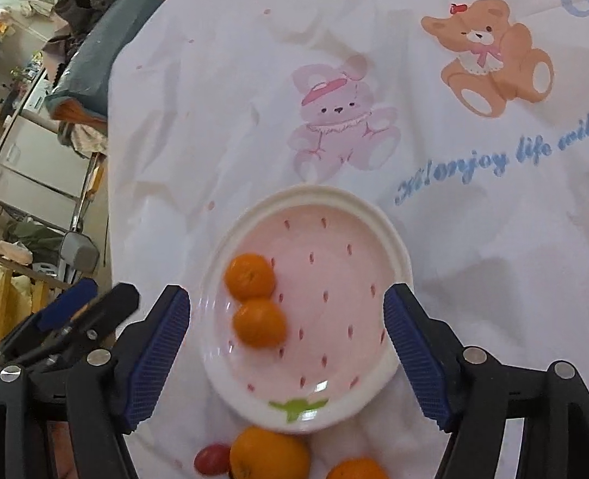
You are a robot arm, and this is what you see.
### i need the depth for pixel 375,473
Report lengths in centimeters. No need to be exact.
Around 18 centimeters.

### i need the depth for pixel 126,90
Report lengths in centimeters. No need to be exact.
Around 45 centimeters.

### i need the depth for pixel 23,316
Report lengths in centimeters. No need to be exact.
Around 132 centimeters.

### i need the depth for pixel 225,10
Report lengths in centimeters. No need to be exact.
Around 48 centimeters.

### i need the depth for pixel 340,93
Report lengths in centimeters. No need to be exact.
Around 31 centimeters.

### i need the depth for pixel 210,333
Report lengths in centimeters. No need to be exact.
Around 29 centimeters.

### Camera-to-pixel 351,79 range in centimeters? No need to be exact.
About 31 centimeters from the camera.

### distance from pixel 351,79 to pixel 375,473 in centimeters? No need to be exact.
Approximately 34 centimeters.

